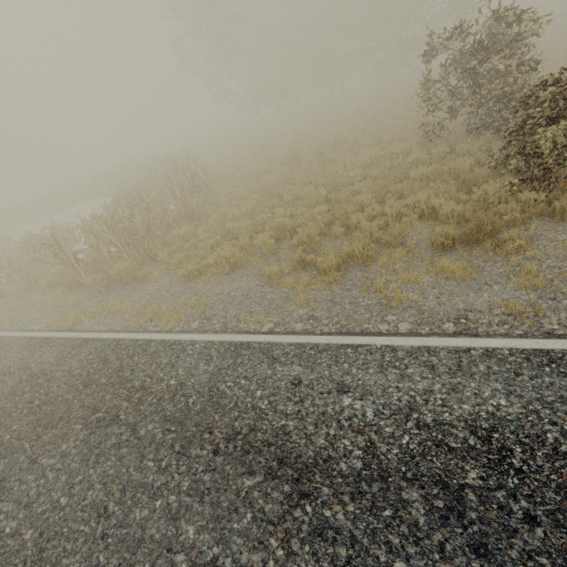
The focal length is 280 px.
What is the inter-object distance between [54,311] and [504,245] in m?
11.5

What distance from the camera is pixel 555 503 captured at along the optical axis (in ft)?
7.57

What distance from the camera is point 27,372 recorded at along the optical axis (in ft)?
19.6

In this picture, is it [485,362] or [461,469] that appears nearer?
[461,469]

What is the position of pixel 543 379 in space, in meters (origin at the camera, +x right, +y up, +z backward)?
(2.86, -1.06, -3.12)

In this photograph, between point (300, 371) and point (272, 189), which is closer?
point (300, 371)

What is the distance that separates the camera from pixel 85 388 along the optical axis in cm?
506

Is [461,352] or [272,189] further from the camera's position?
[272,189]

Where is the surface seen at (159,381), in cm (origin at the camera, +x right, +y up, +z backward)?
(-205, -162, -470)

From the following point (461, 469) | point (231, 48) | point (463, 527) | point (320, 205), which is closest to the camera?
point (463, 527)

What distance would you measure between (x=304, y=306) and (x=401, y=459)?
3081 mm

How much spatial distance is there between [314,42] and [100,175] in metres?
23.5

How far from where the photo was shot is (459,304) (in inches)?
177

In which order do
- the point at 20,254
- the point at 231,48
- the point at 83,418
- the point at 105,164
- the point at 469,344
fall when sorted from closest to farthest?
1. the point at 469,344
2. the point at 83,418
3. the point at 20,254
4. the point at 231,48
5. the point at 105,164

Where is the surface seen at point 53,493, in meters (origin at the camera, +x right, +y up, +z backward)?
(-2.91, -2.66, -3.58)

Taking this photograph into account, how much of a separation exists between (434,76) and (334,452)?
29.0 m

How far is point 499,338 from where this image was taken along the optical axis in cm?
369

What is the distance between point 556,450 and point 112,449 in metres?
5.05

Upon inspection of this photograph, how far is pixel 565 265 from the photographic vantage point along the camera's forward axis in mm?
4516

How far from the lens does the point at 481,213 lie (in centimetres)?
530

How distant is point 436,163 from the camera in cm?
821

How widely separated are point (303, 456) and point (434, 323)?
8.95ft
